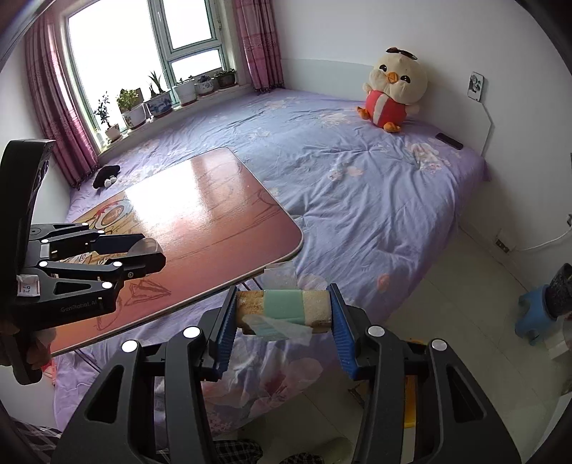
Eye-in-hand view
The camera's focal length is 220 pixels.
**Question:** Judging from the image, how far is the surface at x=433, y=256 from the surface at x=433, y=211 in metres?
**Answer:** 0.136 m

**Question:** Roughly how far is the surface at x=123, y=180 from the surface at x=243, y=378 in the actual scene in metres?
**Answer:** 1.321 m

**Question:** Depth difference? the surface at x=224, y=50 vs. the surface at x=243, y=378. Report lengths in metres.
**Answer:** 1.108 m

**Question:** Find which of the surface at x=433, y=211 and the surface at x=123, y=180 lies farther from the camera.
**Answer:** the surface at x=123, y=180

